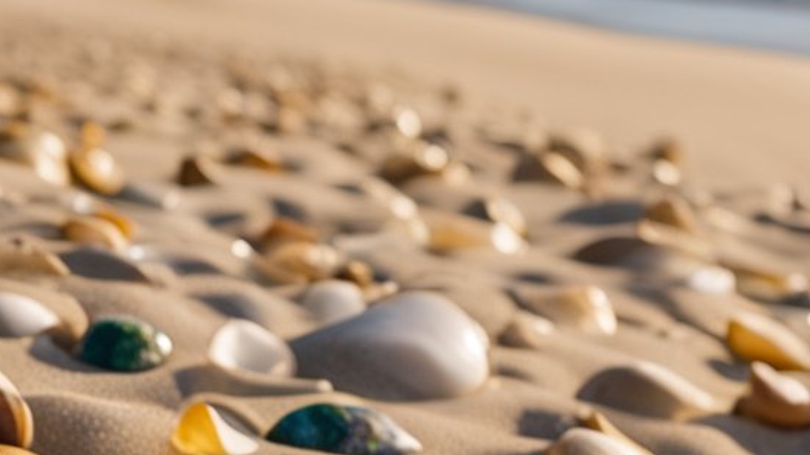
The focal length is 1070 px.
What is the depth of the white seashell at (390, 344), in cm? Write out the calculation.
Edges: (291, 344), (489, 344)
Actual size: about 6.4 cm
Apparent size = 489 - 291 = 198 px
Depth = focal length * actual size / apparent size = 1070 * 6.4 / 198 = 34.6 cm
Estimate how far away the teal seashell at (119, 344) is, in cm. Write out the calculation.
Edges: (81, 338), (171, 354)
Actual size: about 2.8 cm
Apparent size = sqrt((171 - 81)^2 + (354 - 338)^2) = 91 px
Depth = focal length * actual size / apparent size = 1070 * 2.8 / 91 = 32.9 cm
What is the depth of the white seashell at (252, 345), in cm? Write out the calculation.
Edges: (209, 343), (296, 365)
Actual size: about 2.9 cm
Apparent size = sqrt((296 - 209)^2 + (365 - 343)^2) = 90 px
Depth = focal length * actual size / apparent size = 1070 * 2.9 / 90 = 34.5 cm
